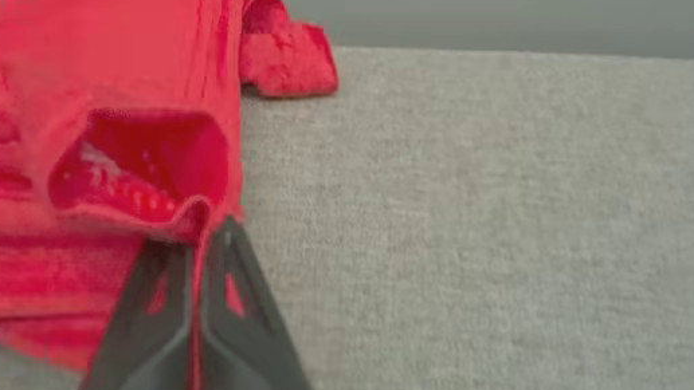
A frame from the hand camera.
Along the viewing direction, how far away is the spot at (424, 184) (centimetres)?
18.5
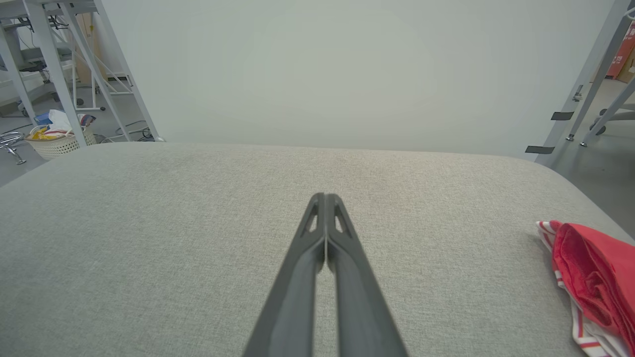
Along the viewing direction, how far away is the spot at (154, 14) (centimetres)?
60.6
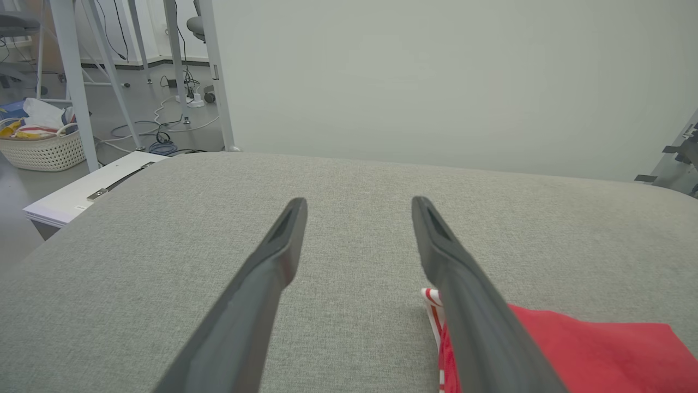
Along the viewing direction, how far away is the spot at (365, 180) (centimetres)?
40.5
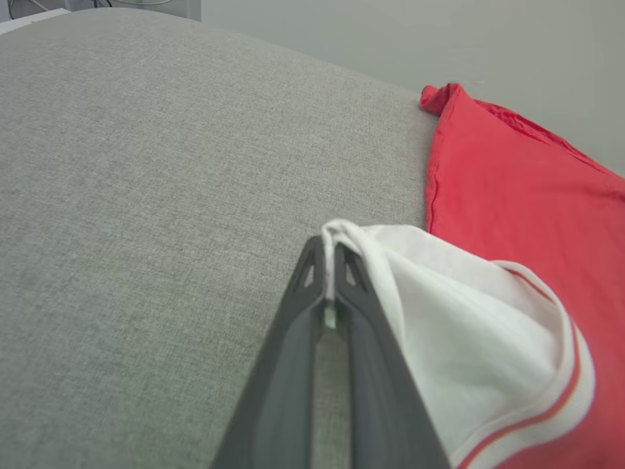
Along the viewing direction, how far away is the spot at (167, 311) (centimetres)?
13.8
